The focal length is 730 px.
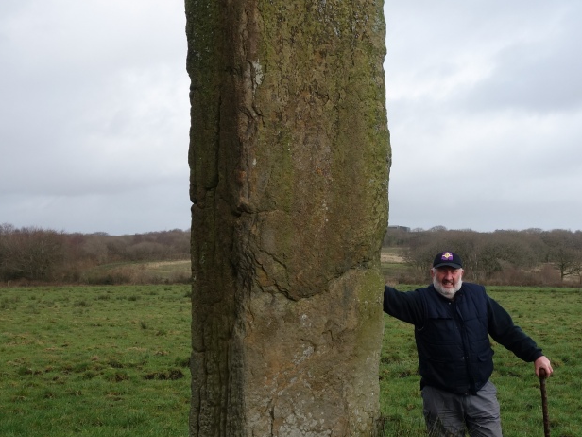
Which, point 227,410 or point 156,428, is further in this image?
point 156,428

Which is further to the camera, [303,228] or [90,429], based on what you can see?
[90,429]

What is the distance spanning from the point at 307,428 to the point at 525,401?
7.29 meters

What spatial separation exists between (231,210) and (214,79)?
0.96m

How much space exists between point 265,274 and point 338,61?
5.37ft

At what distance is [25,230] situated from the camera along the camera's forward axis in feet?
186

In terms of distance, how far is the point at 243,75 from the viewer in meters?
5.04

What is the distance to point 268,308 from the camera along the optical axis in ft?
16.5

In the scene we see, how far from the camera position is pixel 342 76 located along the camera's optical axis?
5350mm

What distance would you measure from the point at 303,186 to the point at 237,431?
1.75m

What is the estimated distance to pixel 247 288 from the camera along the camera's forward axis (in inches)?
197

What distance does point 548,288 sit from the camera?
39380mm

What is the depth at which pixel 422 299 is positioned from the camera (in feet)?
19.3

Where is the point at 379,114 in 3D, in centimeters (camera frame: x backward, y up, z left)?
(-552, 78, -67)

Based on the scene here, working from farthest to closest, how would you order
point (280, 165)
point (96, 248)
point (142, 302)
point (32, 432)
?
point (96, 248) → point (142, 302) → point (32, 432) → point (280, 165)

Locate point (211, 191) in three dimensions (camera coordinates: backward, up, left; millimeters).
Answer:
(-5343, 193, 568)

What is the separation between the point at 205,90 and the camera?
17.6 ft

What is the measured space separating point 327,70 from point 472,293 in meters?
2.18

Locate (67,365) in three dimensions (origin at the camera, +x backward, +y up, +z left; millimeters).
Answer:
(-15110, -2971, 4487)

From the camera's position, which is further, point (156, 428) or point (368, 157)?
point (156, 428)

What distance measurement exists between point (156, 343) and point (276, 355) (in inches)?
532

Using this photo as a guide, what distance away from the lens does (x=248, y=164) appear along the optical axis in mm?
5004

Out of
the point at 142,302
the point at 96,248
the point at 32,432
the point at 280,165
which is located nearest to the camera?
the point at 280,165
